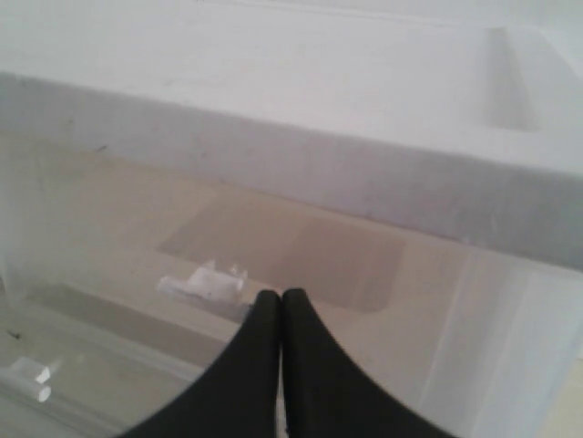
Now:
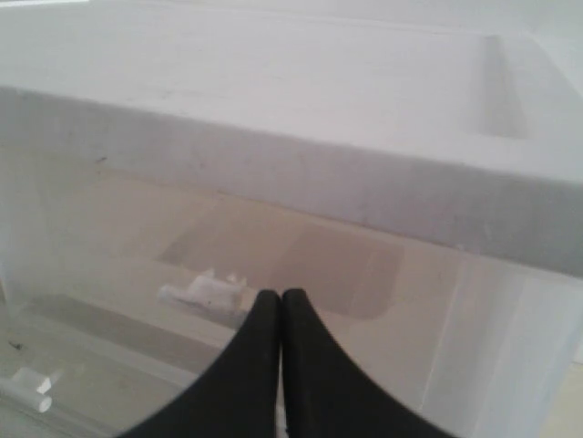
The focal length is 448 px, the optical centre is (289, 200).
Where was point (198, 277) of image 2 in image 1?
[198, 269]
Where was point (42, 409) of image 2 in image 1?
[41, 398]
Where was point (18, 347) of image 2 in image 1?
[17, 336]
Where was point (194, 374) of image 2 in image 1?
[194, 368]
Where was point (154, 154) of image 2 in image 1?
[155, 143]
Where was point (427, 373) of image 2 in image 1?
[428, 368]
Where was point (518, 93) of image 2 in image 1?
[525, 86]
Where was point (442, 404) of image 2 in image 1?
[443, 399]
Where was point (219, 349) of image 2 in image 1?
[219, 341]
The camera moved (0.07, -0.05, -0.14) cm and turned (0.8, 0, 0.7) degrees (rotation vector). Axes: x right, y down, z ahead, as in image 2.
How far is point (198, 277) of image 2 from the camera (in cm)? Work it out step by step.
Same point in image 1: (198, 269)
Lens distortion: small
With the camera's turn undone = (198, 269) rotated by (-0.8, 0, -0.7) degrees = (199, 277)
Disparity in x = 199 - 198 = 1 px, too small to triangulate
Estimated depth ≈ 13.6 cm
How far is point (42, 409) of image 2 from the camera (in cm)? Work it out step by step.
Same point in image 1: (41, 398)
Lens distortion: small
With the camera's turn undone = (41, 398) rotated by (-0.8, 0, -0.7) degrees = (42, 409)
Disparity in x = 42 - 42 = 0 px, too small to triangulate
Estimated depth ≈ 17.9 cm
